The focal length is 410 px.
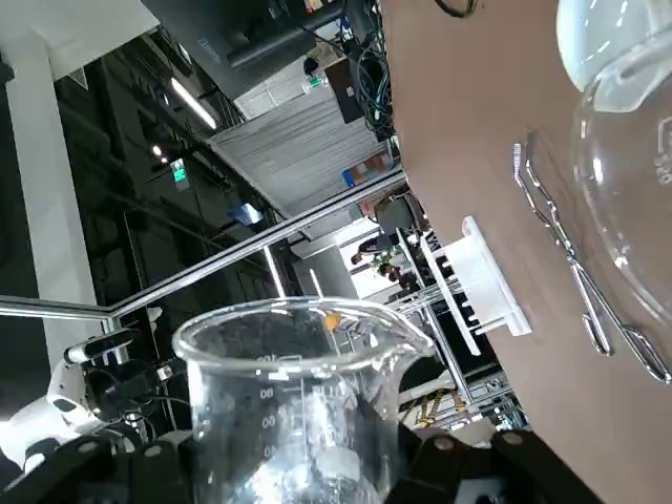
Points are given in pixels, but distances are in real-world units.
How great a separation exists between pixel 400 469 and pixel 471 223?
2.085 ft

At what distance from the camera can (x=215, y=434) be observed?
0.113 m

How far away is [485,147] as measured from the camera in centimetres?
49.2

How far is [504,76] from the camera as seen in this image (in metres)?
0.365

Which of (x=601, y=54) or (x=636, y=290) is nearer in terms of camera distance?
(x=601, y=54)

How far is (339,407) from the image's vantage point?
0.112m

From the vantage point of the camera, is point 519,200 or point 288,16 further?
point 288,16

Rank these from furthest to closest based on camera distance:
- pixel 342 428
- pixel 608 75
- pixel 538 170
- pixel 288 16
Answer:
1. pixel 288 16
2. pixel 538 170
3. pixel 608 75
4. pixel 342 428

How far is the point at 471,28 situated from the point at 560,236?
0.711ft

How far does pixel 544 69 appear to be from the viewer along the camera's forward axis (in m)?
0.298

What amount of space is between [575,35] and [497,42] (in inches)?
6.06

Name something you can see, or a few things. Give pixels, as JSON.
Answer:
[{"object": "small clear beaker", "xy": [298, 387]}]

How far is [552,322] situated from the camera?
536 millimetres

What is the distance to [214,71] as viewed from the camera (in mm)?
1094

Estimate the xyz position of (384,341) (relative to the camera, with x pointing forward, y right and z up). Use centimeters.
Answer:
(12.3, 1.4, -2.7)

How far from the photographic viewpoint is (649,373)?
346mm

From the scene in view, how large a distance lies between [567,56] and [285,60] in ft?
3.608

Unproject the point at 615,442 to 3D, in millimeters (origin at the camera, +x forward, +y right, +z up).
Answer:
(505, 348, -236)
